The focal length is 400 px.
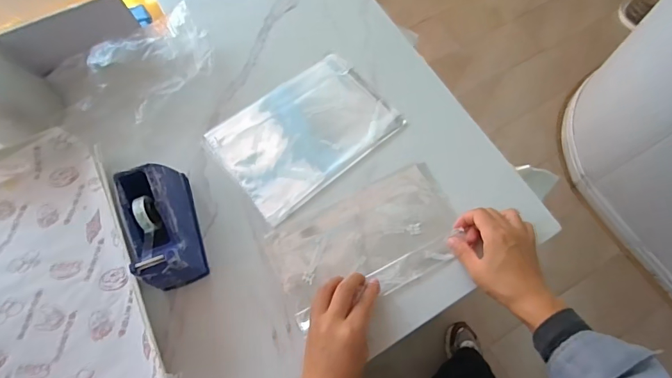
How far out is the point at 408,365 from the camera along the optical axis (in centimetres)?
118.4

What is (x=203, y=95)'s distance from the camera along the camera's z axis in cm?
57.9

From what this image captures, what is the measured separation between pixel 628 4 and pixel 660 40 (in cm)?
77.7

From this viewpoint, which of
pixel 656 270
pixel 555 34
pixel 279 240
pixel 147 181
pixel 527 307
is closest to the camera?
pixel 527 307

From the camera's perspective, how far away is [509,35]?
167.6cm

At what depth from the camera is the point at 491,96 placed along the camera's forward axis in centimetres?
175.5

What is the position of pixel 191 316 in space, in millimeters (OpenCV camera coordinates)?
(-165, 147, 480)

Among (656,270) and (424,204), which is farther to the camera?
(656,270)

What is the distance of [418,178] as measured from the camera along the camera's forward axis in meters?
0.528

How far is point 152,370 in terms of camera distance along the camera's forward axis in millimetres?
456

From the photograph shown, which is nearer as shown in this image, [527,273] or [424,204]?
[527,273]

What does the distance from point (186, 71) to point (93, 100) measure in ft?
0.404

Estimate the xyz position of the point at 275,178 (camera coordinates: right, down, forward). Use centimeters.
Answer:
(-7.8, -1.4, 53.1)

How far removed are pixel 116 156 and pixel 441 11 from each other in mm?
1687

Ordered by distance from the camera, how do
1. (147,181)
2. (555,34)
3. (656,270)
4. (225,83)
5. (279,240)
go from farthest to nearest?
1. (555,34)
2. (656,270)
3. (225,83)
4. (279,240)
5. (147,181)

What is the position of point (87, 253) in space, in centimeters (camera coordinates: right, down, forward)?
(-29.5, 7.7, 50.5)

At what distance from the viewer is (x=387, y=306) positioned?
0.476m

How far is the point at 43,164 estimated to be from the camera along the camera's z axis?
54.4 centimetres

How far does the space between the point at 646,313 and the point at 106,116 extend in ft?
5.471

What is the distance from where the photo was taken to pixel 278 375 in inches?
17.74

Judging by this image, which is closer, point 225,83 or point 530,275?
point 530,275

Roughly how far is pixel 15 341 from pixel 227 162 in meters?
0.301

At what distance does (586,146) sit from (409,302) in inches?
48.99
